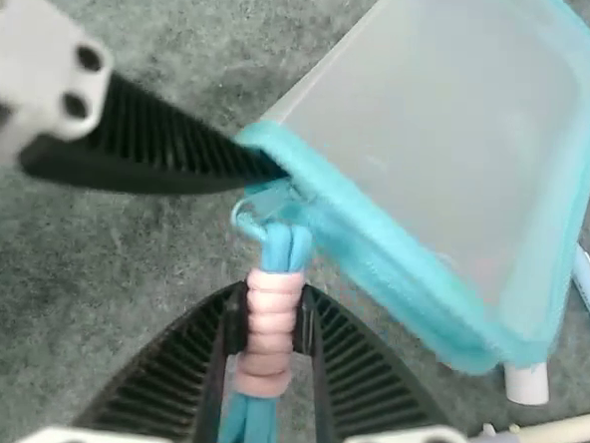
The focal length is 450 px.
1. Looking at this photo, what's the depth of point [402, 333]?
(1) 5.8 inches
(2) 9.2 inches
2
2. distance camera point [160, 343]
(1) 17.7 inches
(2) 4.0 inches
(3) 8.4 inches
2
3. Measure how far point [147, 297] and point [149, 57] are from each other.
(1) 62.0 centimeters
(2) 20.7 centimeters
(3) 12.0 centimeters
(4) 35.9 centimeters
3
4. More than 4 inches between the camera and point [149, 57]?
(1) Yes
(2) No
1
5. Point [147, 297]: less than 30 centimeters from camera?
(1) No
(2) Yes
2
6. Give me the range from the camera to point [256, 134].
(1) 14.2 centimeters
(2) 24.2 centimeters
1
